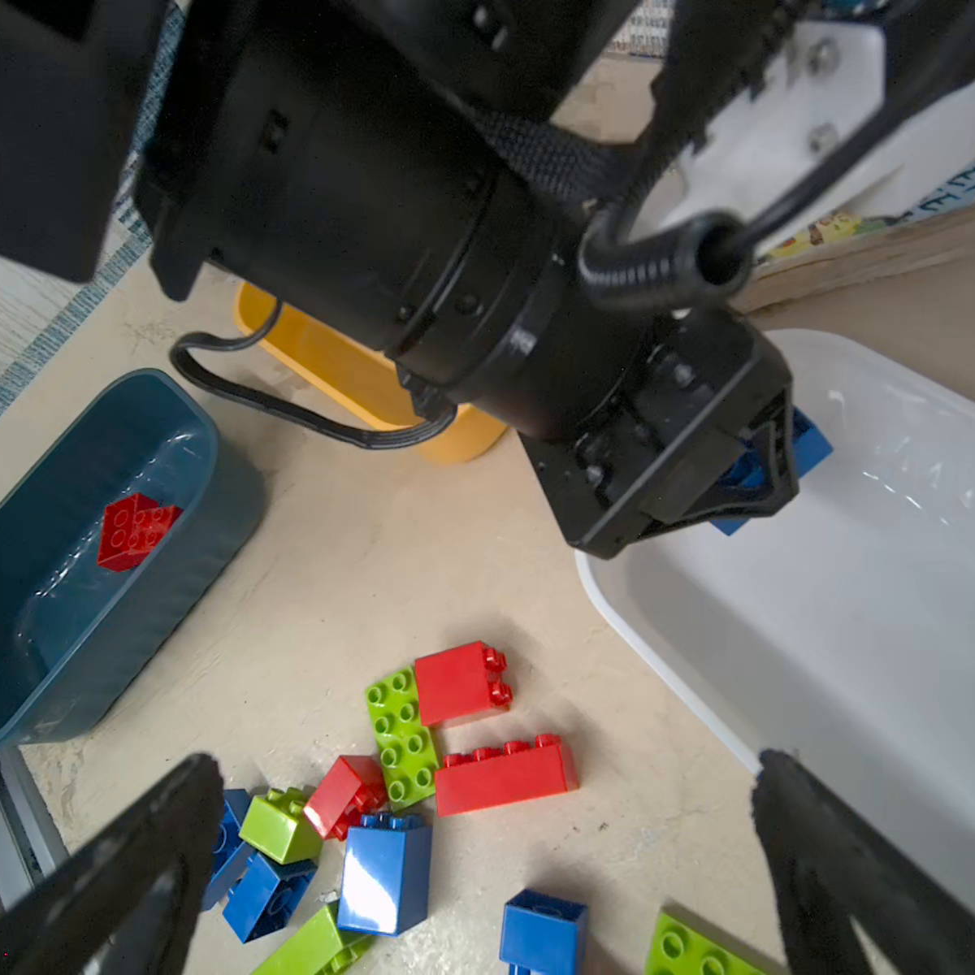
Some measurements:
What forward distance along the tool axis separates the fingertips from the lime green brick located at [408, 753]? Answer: Approximately 14.6 cm.
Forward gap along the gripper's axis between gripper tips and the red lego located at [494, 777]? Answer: I'd say 11.7 cm.
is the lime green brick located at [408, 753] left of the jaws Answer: yep
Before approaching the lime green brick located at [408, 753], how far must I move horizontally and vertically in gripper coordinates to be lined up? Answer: The gripper should go 4.6 cm left and 17.2 cm down.
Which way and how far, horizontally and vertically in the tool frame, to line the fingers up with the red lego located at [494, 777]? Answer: To center the red lego located at [494, 777] on the tool axis, the gripper moves 0.1 cm right and 15.1 cm down.
